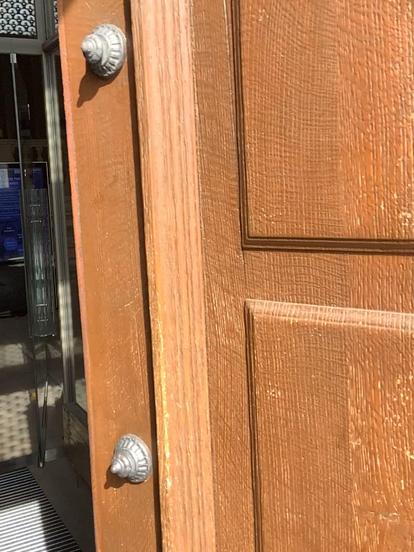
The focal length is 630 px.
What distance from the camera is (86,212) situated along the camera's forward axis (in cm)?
83

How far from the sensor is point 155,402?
792 mm

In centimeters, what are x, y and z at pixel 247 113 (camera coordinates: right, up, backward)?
(4, 17, -67)

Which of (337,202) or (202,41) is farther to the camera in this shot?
(202,41)

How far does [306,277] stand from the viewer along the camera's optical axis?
68cm

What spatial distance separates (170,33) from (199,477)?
0.53 meters

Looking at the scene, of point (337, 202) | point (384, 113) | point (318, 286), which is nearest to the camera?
point (384, 113)

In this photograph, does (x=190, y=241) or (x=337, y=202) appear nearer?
(x=337, y=202)

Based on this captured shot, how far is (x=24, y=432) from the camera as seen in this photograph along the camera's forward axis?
401 cm

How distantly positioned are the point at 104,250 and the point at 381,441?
1.31 feet

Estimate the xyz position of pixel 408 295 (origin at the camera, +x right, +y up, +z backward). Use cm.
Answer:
(20, -2, -62)

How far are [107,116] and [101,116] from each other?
0.03 ft

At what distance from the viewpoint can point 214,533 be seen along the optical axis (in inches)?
31.3

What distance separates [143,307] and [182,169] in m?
0.17

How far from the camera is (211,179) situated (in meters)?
0.71

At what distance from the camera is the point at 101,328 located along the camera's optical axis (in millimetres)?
837

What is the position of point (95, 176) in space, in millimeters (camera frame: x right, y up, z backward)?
(-142, 127, -797)

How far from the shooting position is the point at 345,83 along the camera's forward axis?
60 centimetres

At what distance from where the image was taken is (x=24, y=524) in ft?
9.64

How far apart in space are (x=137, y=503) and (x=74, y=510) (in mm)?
2385

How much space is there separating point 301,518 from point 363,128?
421 millimetres

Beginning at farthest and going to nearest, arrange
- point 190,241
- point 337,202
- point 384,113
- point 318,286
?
point 190,241
point 318,286
point 337,202
point 384,113

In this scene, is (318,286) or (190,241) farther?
(190,241)
